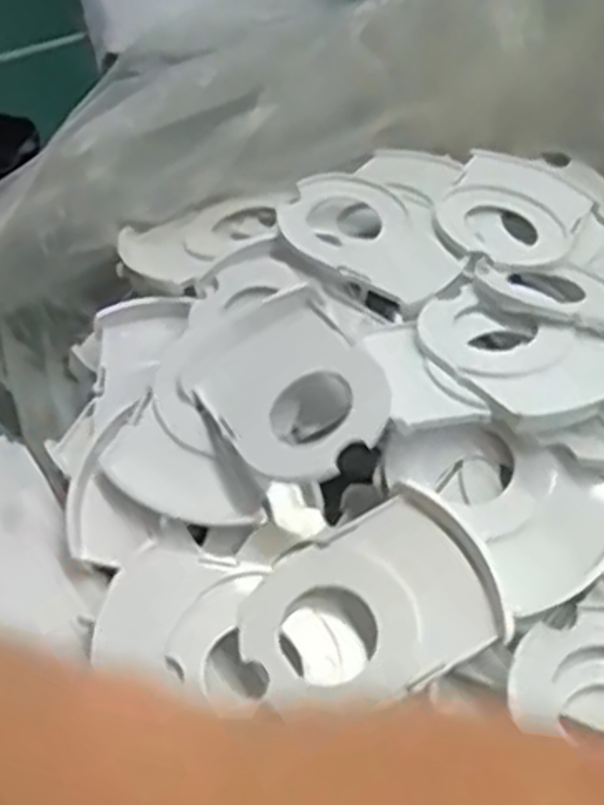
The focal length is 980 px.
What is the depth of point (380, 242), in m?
0.374
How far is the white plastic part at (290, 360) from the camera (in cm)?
33.4
